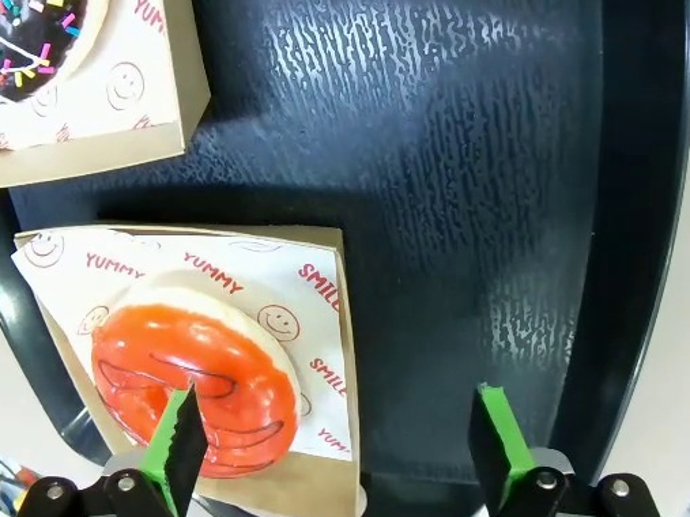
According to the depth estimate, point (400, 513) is 21.5 centimeters from the camera.
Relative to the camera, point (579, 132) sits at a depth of 13.3 centimeters.
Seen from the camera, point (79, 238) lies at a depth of 15.5 centimeters.
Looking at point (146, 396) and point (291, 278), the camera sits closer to point (291, 278).
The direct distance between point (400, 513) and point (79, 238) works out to 18.7 centimeters.
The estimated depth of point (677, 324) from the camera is 15.8 centimeters.
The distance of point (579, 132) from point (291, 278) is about 9.7 centimeters.
